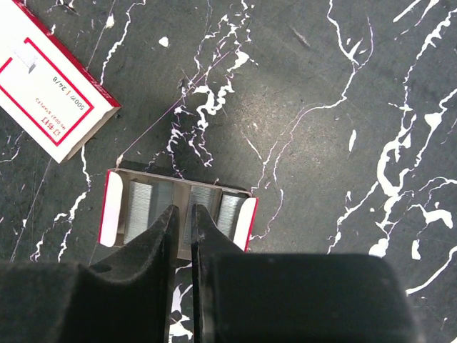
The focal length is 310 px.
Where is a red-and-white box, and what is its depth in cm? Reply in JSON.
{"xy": [8, 53], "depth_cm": 13.7}
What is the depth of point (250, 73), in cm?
14.7
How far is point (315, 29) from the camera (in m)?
0.142
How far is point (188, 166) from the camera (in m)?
0.156
